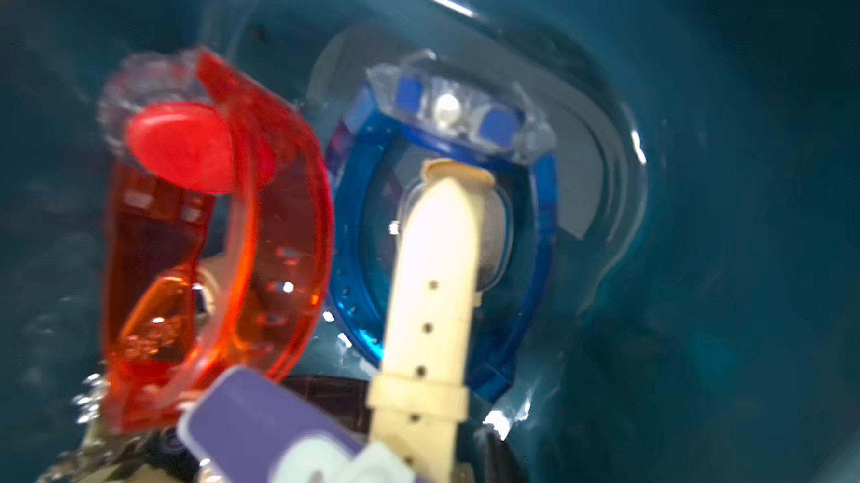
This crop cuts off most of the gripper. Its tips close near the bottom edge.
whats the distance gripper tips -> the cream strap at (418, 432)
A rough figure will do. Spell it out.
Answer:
five centimetres
